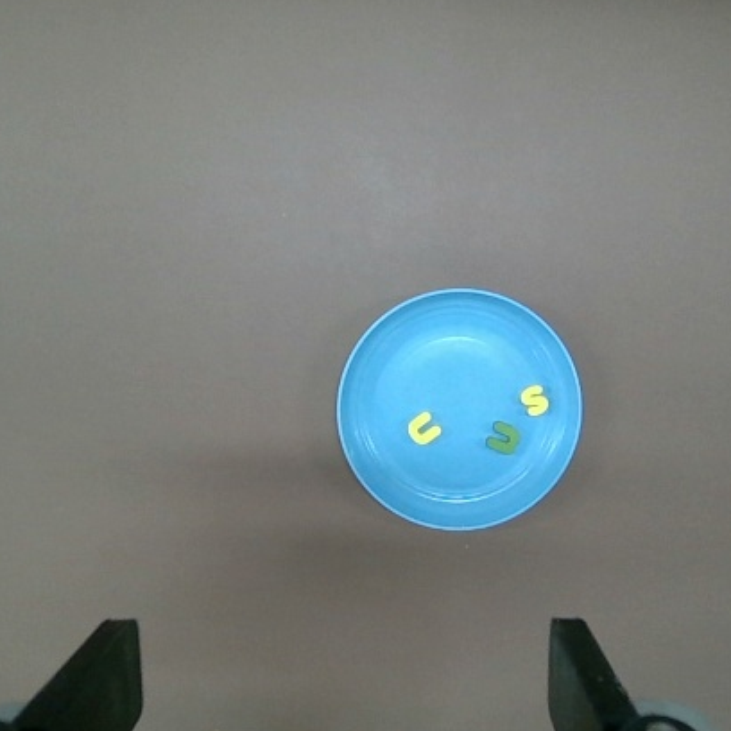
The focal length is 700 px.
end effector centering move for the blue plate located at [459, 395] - right 0.067 metres, then up 0.006 metres
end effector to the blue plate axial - 0.416 metres
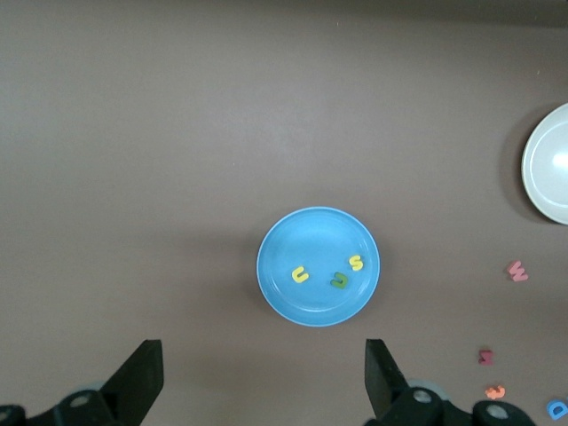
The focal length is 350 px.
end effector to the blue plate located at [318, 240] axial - 0.402 metres
